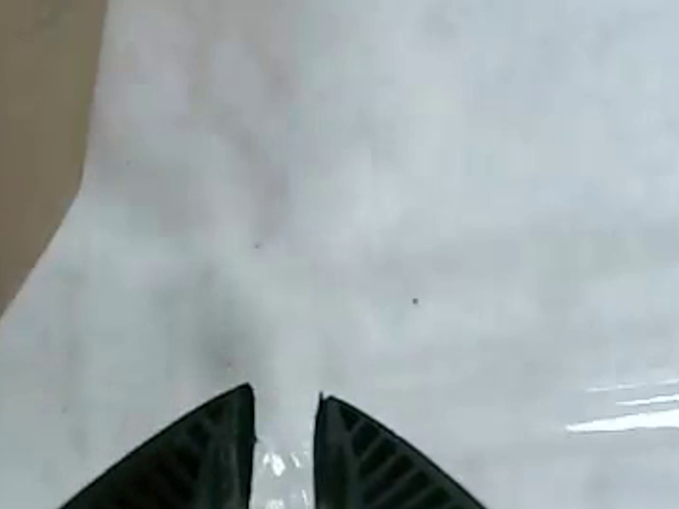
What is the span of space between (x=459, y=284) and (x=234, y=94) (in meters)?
0.050

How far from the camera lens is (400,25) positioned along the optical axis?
13.0 centimetres

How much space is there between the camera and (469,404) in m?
0.162

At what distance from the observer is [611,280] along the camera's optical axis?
0.484ft

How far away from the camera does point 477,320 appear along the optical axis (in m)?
0.154

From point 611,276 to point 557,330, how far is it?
0.044 ft

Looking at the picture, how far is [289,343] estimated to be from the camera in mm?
157

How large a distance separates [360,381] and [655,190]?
0.061 meters

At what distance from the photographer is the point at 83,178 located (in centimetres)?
14.3

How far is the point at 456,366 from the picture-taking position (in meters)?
0.159

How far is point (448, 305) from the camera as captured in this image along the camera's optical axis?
0.153 metres

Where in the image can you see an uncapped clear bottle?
(655, 504)

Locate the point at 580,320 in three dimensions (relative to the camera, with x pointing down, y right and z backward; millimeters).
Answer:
(12, 42, -152)

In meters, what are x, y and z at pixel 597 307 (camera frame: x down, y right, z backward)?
(0.009, 0.045, -0.150)

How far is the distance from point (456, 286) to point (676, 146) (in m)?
0.041
